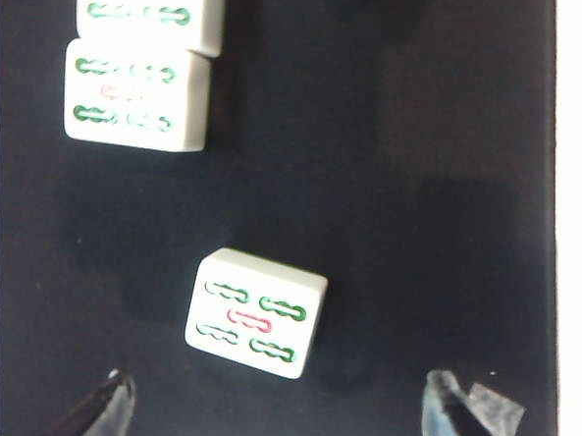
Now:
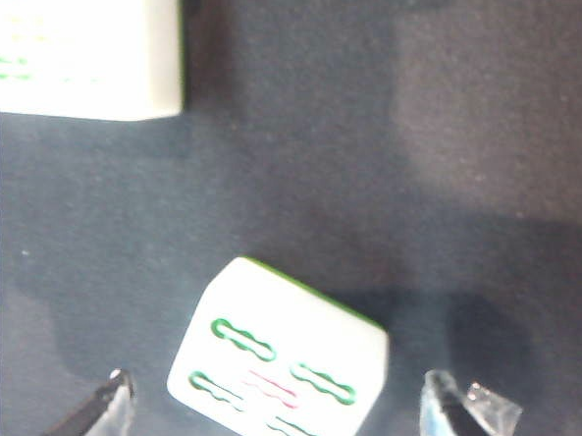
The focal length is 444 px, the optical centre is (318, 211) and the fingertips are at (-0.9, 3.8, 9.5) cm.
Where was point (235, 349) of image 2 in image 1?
[223, 299]
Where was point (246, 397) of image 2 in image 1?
[236, 332]
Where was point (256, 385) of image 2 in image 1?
[240, 321]
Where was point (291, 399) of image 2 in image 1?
[264, 325]
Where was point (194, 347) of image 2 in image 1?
[198, 306]
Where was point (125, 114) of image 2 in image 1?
[165, 147]
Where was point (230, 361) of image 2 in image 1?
[221, 309]
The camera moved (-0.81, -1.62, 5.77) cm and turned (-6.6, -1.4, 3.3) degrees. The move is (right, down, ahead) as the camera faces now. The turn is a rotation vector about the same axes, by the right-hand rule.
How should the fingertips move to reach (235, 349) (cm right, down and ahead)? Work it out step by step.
In image 1: (223, 299)
Lens distortion: small
With the camera's turn undone = (223, 299) rotated by (6.6, 1.4, -3.3) degrees = (239, 251)
Shift in y = 251 - 349 = -98 px
Pixels from centre = 251 - 211 = 40 px
Depth = (focal length × move down - pixels from centre × move ahead) / shift = (444 × (-1.62) - 40 × 5.77) / (-98) = (-719.28 - 230.8) / (-98) = -950.08 / (-98) = 9.7 cm
Right of the camera = (x - centre x) × depth / focal length = (235 - 318) × 9.7 / 444 = -1.8 cm
Down from the camera = (y - centre y) × depth / focal length = (349 - 211) × 9.7 / 444 = 3.0 cm
Offset = (right, down, depth) - fingertips = (-1.8, 3.0, 9.7) - (-0.9, 3.8, 9.5) = (-0.9, -0.8, 0.2) cm
Would closing now pinch that exact spot? maybe
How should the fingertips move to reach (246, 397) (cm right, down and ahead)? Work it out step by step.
In image 1: (236, 332)
Lens distortion: small
With the camera's turn undone = (236, 332) rotated by (6.6, 1.4, -3.3) degrees = (254, 282)
Shift in y = 282 - 397 = -115 px
Pixels from centre = 282 - 211 = 71 px
Depth = (focal length × move down - pixels from centre × move ahead) / shift = (444 × (-1.62) - 71 × 5.77) / (-115) = (-719.28 - 409.67) / (-115) = -1128.95 / (-115) = 9.8 cm
Right of the camera = (x - centre x) × depth / focal length = (246 - 318) × 9.8 / 444 = -1.6 cm
Down from the camera = (y - centre y) × depth / focal length = (397 - 211) × 9.8 / 444 = 4.1 cm
Offset = (right, down, depth) - fingertips = (-1.6, 4.1, 9.8) - (-0.9, 3.8, 9.5) = (-0.7, 0.3, 0.3) cm
Would closing now pinch that exact spot? yes
